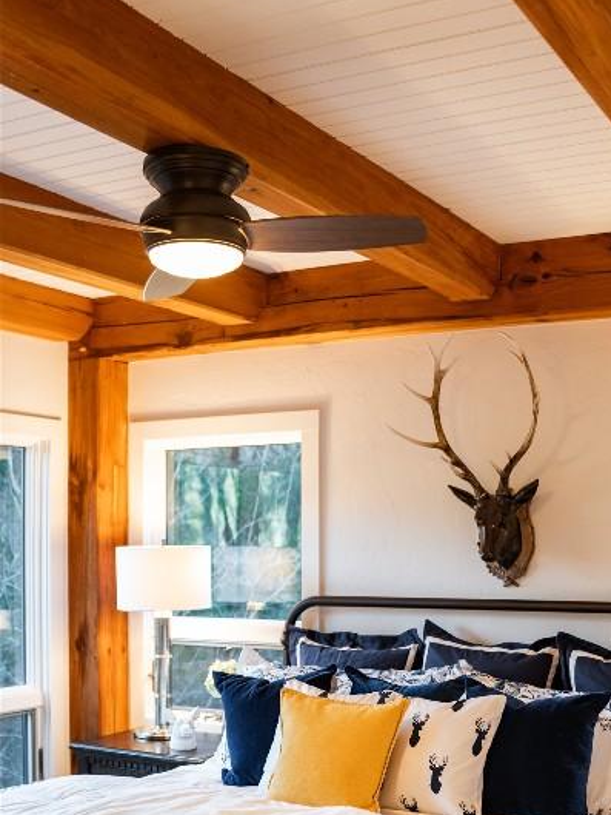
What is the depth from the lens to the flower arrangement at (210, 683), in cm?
493.4
